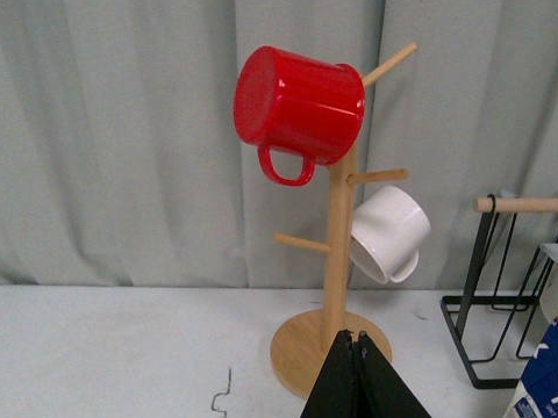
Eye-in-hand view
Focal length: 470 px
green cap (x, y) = not in view
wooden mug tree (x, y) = <336, 253>
